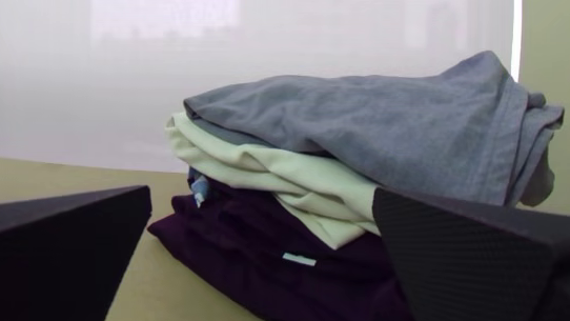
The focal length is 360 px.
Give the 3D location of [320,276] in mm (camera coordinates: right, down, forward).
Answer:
(24, 80, 239)

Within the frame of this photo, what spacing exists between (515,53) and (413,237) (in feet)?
2.62

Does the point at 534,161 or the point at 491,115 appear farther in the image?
the point at 491,115

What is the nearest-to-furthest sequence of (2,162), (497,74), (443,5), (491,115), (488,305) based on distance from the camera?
1. (488,305)
2. (491,115)
3. (497,74)
4. (2,162)
5. (443,5)

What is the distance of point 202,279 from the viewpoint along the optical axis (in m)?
0.32

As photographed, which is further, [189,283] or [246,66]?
[246,66]

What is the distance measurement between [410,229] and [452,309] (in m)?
0.03

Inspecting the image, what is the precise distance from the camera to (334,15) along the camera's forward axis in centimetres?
62.0

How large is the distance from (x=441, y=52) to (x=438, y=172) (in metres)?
0.57

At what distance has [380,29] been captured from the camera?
2.078ft

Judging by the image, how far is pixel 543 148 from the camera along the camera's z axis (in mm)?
169

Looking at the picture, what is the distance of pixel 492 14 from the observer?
634mm

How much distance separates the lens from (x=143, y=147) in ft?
2.21

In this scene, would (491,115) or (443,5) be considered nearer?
(491,115)

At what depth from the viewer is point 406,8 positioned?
0.62 metres

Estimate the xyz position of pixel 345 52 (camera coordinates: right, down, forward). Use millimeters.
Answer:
(114, -198, 643)

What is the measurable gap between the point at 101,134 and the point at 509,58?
0.89 m

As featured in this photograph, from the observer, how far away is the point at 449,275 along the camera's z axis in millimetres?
69

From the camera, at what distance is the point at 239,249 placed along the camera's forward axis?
285 mm

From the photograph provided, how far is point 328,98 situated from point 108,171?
16.28 inches

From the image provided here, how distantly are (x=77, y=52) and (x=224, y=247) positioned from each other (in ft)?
1.80

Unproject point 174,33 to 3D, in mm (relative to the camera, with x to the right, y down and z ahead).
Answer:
(-203, -230, 610)

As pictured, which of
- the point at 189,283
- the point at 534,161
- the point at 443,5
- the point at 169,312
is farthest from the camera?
the point at 443,5
